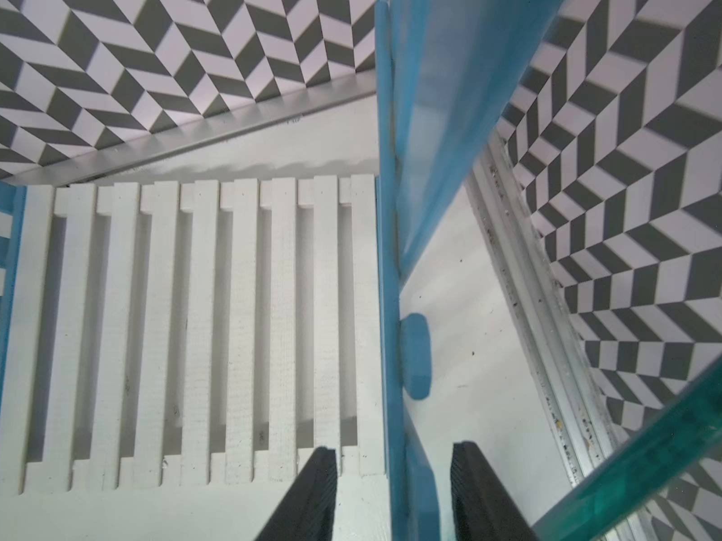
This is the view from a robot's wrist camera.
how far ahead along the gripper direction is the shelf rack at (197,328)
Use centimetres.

13.1

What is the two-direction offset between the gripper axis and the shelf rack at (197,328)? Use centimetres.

13.3 left, 5.1 down

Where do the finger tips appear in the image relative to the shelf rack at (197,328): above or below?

below

